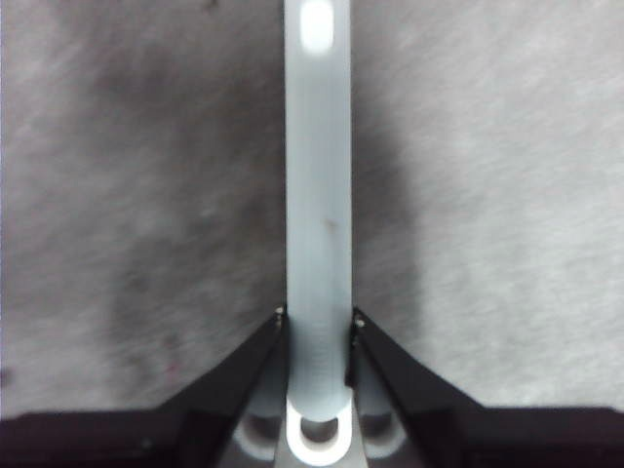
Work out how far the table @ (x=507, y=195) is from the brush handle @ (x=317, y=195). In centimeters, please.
The vector from the table @ (x=507, y=195) to the brush handle @ (x=317, y=195) has a length of 8.0 centimeters.

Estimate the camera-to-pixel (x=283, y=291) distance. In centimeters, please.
Along the camera's viewing axis, pixel (x=283, y=291) is 13.6 centimeters out.

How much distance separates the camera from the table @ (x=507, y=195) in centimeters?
The table @ (x=507, y=195) lies at roughly 15.8 centimeters from the camera.

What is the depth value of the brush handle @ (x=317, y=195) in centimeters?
The range from the camera to the brush handle @ (x=317, y=195) is 11.5 centimeters.

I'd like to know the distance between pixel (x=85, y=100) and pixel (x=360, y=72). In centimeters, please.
Pixel (x=85, y=100) and pixel (x=360, y=72) are 8.7 centimeters apart.

